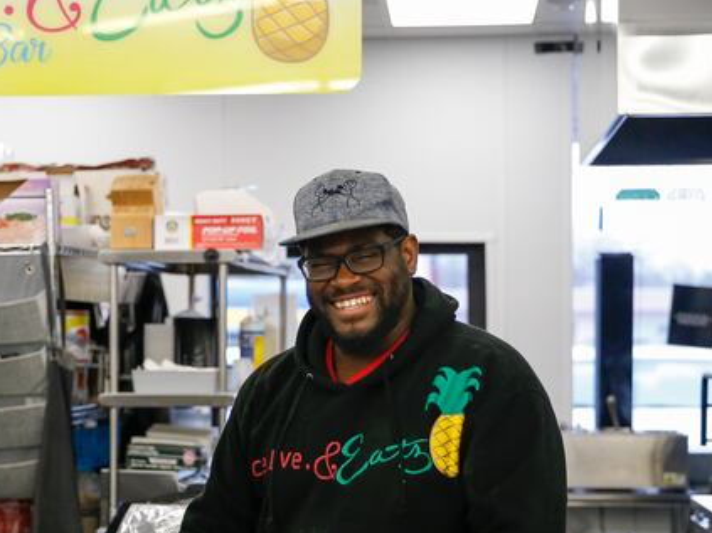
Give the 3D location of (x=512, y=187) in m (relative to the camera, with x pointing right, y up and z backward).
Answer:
(0.91, 0.46, -8.68)

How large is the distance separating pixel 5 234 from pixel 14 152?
10.1 ft

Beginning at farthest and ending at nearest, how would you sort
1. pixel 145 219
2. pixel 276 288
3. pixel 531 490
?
pixel 276 288 → pixel 145 219 → pixel 531 490

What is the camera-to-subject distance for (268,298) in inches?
284

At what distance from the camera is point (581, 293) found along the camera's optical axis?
28.1 ft

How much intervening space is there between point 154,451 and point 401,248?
3.36 m

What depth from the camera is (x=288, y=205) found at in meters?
8.58

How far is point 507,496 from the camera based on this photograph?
2.37 m

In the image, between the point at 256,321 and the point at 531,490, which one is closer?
the point at 531,490

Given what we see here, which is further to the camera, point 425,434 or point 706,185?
point 706,185

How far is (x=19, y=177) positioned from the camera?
19.2 ft

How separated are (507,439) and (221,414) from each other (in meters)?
4.00

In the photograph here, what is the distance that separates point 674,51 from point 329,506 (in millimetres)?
2583

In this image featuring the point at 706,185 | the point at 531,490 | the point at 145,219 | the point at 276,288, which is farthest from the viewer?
the point at 276,288

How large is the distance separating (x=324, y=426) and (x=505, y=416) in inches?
12.3

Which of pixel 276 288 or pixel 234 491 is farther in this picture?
pixel 276 288

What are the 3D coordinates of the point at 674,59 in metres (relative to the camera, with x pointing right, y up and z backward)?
(0.97, 0.63, -4.59)

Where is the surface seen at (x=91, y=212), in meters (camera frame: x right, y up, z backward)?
(-1.13, 0.23, -6.33)

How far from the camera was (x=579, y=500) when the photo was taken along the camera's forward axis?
7259mm

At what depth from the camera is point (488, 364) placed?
2477 mm

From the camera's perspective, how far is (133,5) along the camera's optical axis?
352cm

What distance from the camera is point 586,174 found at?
28.2 ft

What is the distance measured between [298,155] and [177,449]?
333cm
